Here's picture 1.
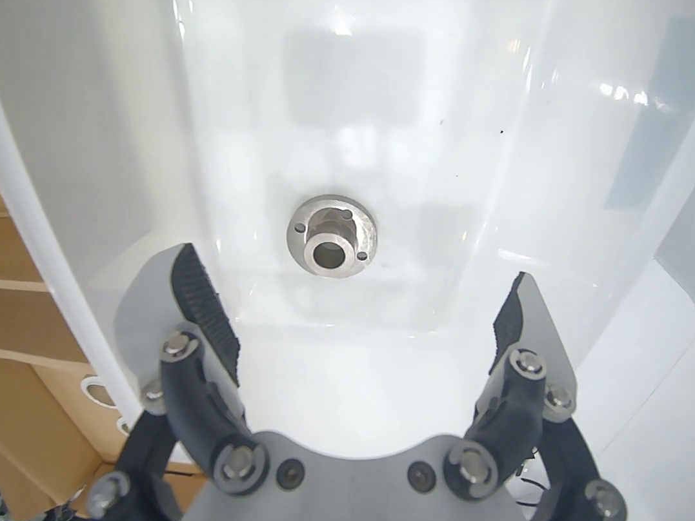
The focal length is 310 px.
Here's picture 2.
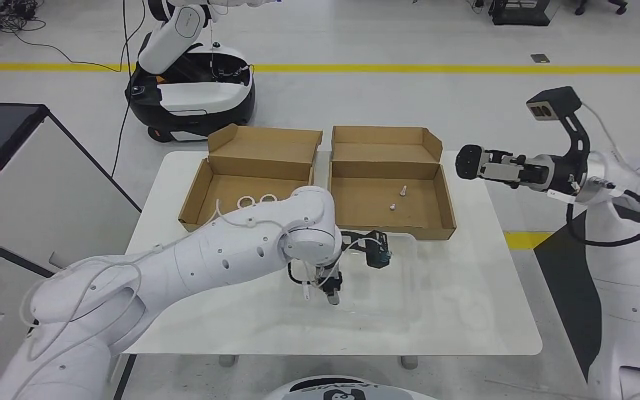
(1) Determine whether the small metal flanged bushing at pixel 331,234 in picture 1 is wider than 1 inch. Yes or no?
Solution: yes
